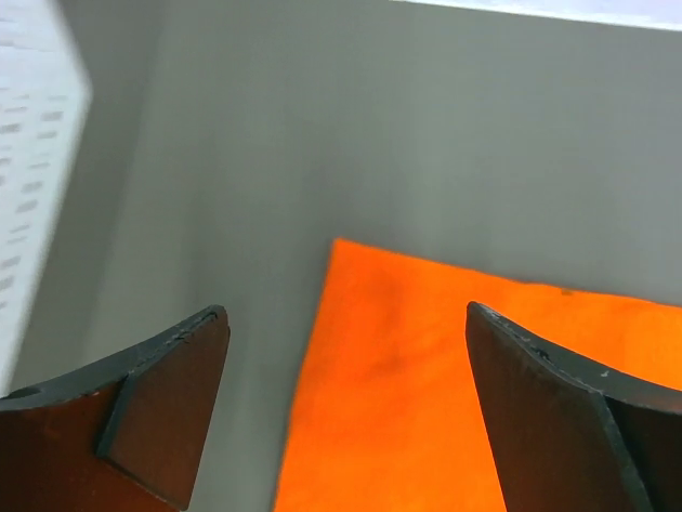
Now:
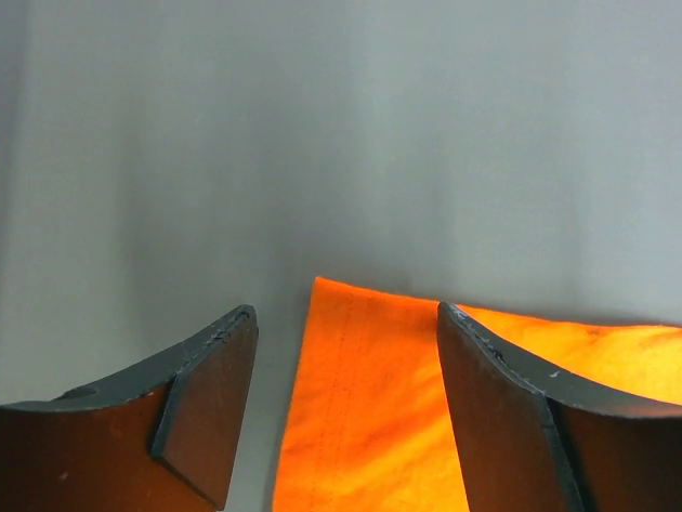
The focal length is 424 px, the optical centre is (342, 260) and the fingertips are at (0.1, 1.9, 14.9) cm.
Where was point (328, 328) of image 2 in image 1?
[347, 290]
